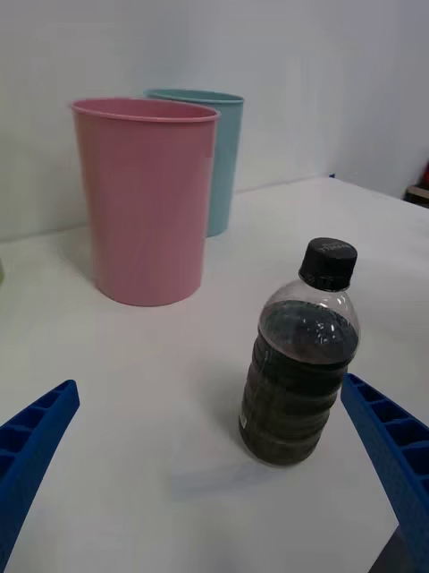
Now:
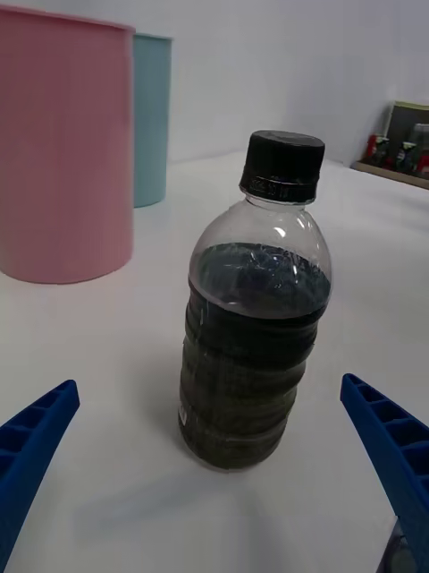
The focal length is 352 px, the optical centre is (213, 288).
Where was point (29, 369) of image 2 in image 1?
[128, 373]
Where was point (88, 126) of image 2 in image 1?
[180, 190]
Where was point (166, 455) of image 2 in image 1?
[229, 449]
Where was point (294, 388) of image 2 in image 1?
[328, 410]
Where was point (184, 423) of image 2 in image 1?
[244, 427]
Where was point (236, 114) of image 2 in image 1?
[295, 146]
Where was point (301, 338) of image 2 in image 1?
[335, 377]
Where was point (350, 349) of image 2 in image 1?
[382, 381]
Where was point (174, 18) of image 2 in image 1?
[246, 70]
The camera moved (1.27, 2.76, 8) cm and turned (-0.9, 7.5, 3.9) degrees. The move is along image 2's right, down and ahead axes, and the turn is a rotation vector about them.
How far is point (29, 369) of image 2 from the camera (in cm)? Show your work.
Match in image 1: (128, 373)
Lens distortion: small
With the camera's turn undone = (128, 373) rotated by (0.9, -7.5, -3.9) degrees = (84, 378)
Disparity in x = 84 - 29 = 55 px
Pixels from centre = 84 - 213 = -129 px
Depth = (focal length · move right - pixels from centre · move ahead) / disparity = (352 · 1.27 - (-129) · 8) / 55 = (447.04 - (-1032)) / 55 = 1479.04 / 55 = 26.9 cm
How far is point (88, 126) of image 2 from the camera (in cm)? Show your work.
Match in image 1: (180, 190)
Lens distortion: small
With the camera's turn undone = (180, 190) rotated by (0.9, -7.5, -3.9) degrees = (125, 186)
Disparity in y = 186 - 126 = 60 px
Pixels from centre = 186 - 288 = -102 px
Depth = (focal length · move down - pixels from centre · move ahead) / disparity = (352 · 2.76 - (-102) · 8) / 60 = (971.52 - (-816)) / 60 = 1787.52 / 60 = 29.8 cm
